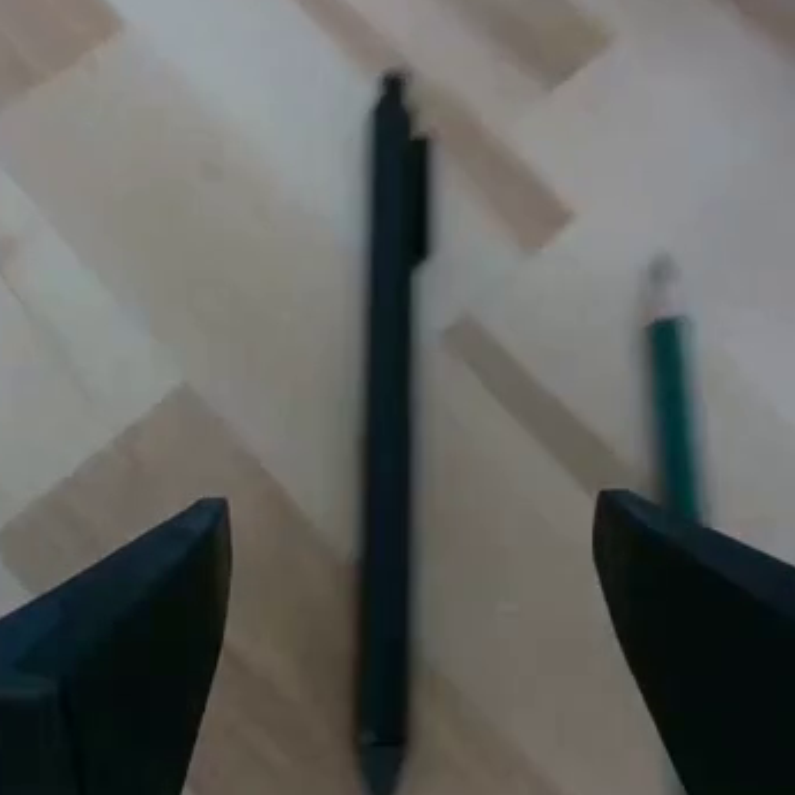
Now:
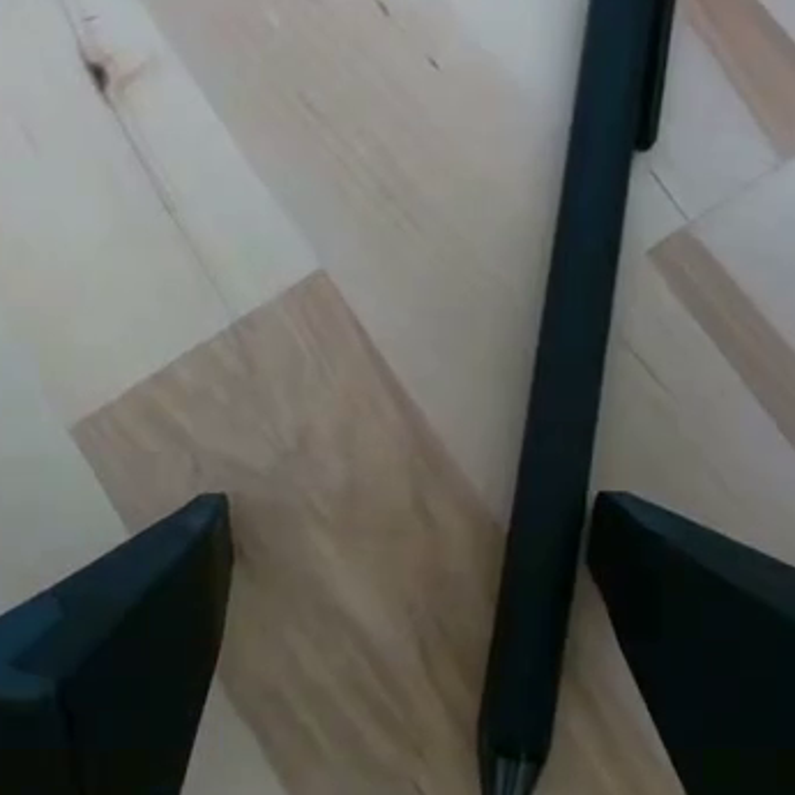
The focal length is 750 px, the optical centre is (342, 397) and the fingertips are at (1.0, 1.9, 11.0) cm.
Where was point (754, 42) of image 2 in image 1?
[496, 171]
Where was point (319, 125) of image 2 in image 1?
[172, 268]
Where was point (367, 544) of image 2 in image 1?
[247, 589]
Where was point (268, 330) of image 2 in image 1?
[149, 434]
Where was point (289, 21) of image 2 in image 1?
[142, 188]
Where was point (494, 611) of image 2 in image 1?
[355, 627]
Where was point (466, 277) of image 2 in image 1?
[301, 373]
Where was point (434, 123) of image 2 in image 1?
[265, 257]
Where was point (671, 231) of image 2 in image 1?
[455, 317]
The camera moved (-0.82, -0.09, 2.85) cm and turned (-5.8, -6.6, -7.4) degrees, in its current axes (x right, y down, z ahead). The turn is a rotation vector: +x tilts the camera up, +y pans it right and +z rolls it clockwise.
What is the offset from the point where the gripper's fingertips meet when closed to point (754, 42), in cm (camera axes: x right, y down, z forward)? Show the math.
Same point in image 1: (496, 171)
Lens distortion: small
Without the rotation = (496, 171) rotated by (5.8, 6.6, 7.4) degrees = (631, 105)
Shift in x = 631 − 754 = -123 px
Pixels from centre = 631 − 342 = 289 px
Depth = (focal length × move right − pixels from centre × move ahead) ÷ shift = (750 × (-0.82) − 289 × 2.85) ÷ (-123) = (-615 − 823.65) ÷ (-123) = -1438.65 ÷ (-123) = 11.7 cm
Right of the camera = (x − centre x) × depth ÷ focal length = (754 − 342) × 11.7 ÷ 750 = 6.4 cm
Down from the camera = (y − centre y) × depth ÷ focal length = (42 − 397) × 11.7 ÷ 750 = -5.5 cm
Offset = (right, down, depth) − fingertips = (6.4, -5.5, 11.7) − (1.0, 1.9, 11.0) = (5.4, -7.4, 0.7) cm
Is that point where the fingertips would close? no
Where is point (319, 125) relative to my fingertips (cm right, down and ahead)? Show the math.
Same point in image 1: (172, 268)
Lens distortion: small
Without the rotation = (172, 268) rotated by (5.8, 6.6, 7.4) degrees = (281, 176)
Shift in y = 176 − 125 = 51 px
Pixels from centre = 176 − 397 = -221 px
Depth = (focal length × move down − pixels from centre × move ahead) ÷ shift = (750 × (-0.09) − (-221) × 2.85) ÷ 51 = (-67.5 − (-629.85)) ÷ 51 = 562.35 ÷ 51 = 11.0 cm
Right of the camera = (x − centre x) × depth ÷ focal length = (319 − 342) × 11.0 ÷ 750 = -0.3 cm
Down from the camera = (y − centre y) × depth ÷ focal length = (125 − 397) × 11.0 ÷ 750 = -4.0 cm
Offset = (right, down, depth) − fingertips = (-0.3, -4.0, 11.0) − (1.0, 1.9, 11.0) = (-1.3, -5.9, 0.0) cm
Is that point where the fingertips would close? no
